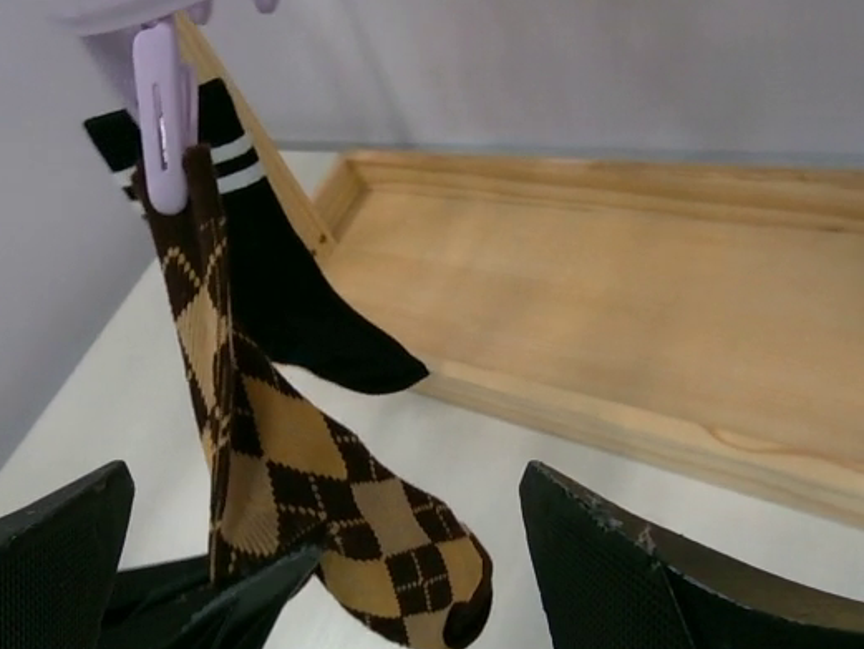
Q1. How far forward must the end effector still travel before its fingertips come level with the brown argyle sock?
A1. The brown argyle sock is 5.2 centimetres ahead.

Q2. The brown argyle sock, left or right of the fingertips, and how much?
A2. 1.3 centimetres to the left, roughly.

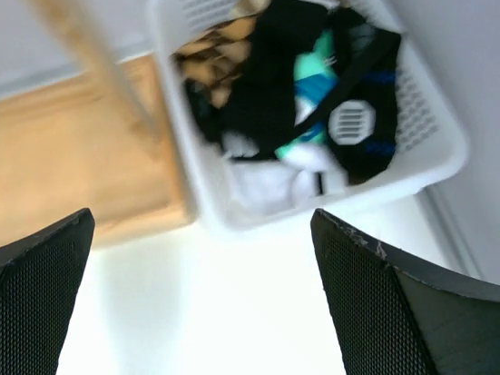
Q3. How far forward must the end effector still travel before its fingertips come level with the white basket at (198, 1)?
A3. The white basket is 42.4 centimetres ahead.

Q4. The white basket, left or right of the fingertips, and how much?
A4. 1.1 centimetres to the left, roughly.

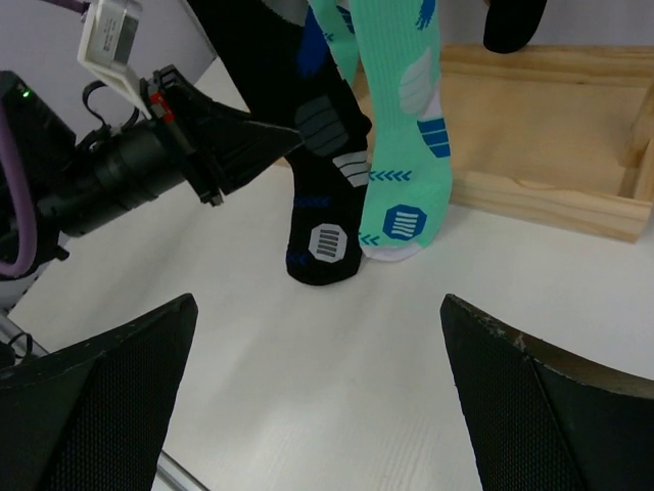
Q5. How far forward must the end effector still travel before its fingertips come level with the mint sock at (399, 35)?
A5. The mint sock at (399, 35) is 22.5 centimetres ahead.

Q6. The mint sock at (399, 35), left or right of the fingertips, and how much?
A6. 5.7 centimetres to the right, roughly.

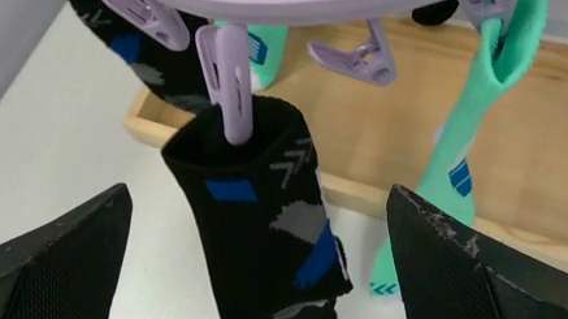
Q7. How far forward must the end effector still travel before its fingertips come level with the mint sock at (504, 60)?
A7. The mint sock at (504, 60) is 11.1 centimetres ahead.

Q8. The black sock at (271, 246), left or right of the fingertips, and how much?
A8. 0.5 centimetres to the right, roughly.

